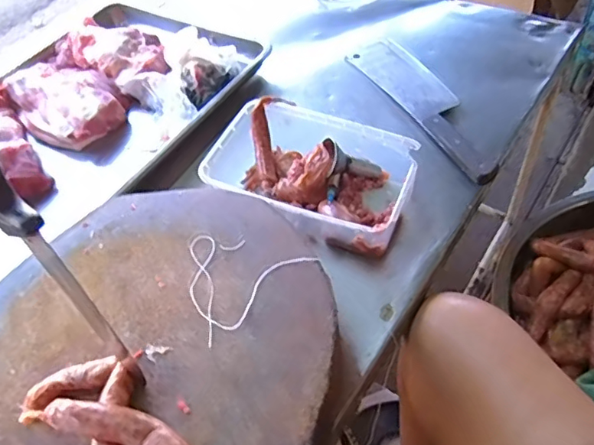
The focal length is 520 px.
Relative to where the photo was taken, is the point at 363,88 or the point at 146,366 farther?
the point at 363,88

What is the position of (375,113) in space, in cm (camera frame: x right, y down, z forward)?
(12.0, -16.6, 78.1)

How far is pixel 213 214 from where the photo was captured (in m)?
0.577

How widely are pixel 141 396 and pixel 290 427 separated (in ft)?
0.435

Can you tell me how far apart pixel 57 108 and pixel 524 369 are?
2.402 ft

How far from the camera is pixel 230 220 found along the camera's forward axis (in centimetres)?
56.9

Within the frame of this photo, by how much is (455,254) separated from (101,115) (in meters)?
0.955

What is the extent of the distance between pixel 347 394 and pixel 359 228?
0.566ft

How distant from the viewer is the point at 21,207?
0.329 meters

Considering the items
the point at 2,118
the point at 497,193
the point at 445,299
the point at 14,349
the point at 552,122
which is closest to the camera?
the point at 14,349

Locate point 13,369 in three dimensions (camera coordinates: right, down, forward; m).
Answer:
(-0.256, 0.133, 0.485)

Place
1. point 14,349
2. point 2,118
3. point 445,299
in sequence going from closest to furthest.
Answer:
1. point 14,349
2. point 445,299
3. point 2,118

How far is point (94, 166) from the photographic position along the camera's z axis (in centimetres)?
80.5

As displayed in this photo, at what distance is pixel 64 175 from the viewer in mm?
801

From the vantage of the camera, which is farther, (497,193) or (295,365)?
(497,193)

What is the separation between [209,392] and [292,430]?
0.080 metres

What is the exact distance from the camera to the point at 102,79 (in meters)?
0.827

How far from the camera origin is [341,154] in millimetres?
662

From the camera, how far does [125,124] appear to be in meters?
0.835

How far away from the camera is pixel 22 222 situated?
32.7 cm

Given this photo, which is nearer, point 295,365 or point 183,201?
point 295,365

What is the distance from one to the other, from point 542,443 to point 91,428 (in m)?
0.392

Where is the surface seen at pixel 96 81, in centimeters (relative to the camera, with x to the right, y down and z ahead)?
(-31.2, -22.0, 82.1)
